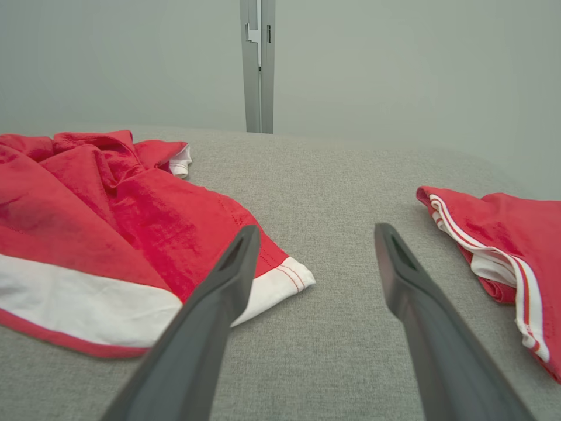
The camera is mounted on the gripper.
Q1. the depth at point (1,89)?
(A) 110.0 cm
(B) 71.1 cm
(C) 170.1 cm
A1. B

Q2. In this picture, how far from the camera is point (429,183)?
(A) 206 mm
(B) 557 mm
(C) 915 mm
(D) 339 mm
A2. D

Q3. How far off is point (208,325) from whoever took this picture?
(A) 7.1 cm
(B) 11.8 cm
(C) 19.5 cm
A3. A

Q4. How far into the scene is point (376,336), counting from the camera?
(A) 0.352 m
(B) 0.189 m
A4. B

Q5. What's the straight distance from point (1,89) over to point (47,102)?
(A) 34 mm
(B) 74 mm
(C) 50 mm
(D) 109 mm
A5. D

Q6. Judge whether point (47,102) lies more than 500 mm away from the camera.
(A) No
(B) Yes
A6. B

